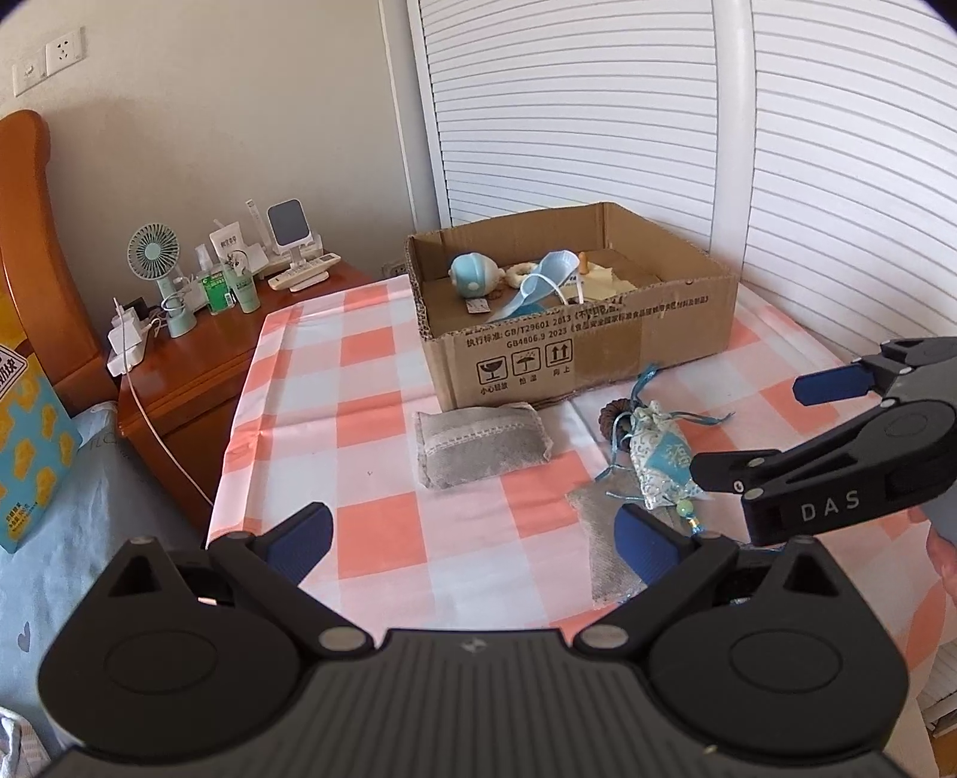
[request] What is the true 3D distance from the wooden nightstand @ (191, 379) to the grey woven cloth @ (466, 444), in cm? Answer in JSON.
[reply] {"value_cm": 48.0}
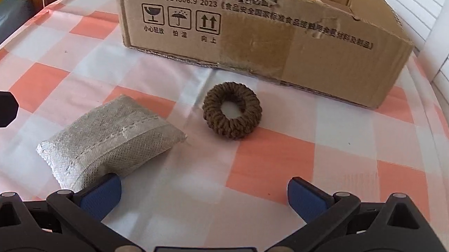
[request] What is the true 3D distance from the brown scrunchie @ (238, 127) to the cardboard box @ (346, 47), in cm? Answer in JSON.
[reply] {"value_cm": 10.3}
